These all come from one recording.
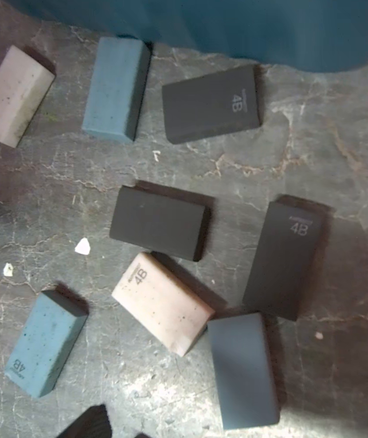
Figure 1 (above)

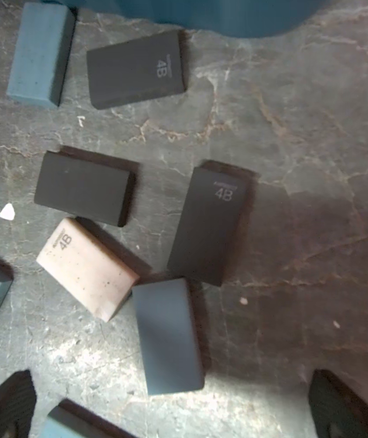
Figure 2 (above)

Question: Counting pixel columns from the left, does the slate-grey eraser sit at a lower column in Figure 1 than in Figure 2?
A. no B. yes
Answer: A

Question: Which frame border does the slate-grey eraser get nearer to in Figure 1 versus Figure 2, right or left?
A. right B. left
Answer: A

